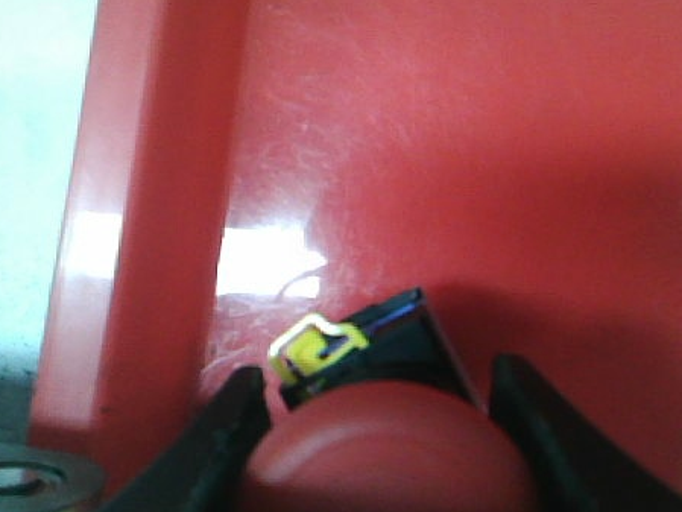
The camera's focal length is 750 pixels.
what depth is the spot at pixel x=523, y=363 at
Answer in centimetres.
11.2 cm.
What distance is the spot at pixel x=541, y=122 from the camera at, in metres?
It's 0.166 m away.
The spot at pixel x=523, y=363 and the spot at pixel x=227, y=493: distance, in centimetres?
Somewhere around 4.8 cm.
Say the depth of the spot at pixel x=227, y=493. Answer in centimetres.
Roughly 8.7 cm.
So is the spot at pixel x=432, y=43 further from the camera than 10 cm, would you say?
Yep
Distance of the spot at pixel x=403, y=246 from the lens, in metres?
That's 0.169 m.
